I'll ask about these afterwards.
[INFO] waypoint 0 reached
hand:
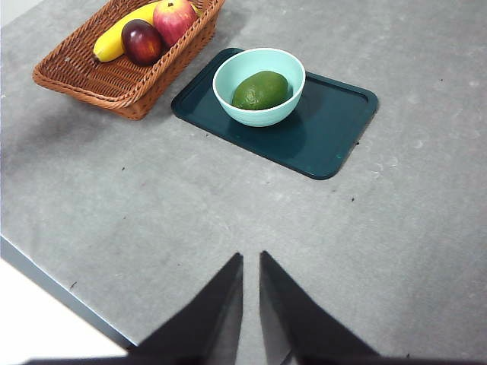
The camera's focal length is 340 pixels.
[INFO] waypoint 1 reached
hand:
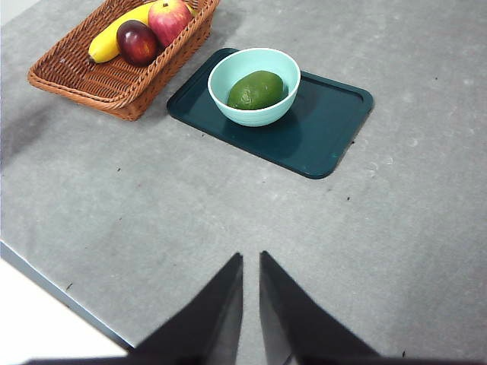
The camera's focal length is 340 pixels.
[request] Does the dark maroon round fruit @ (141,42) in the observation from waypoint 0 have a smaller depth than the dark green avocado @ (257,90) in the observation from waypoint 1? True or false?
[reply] False
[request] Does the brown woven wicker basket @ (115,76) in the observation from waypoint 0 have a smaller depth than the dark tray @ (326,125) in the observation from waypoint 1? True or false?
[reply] False
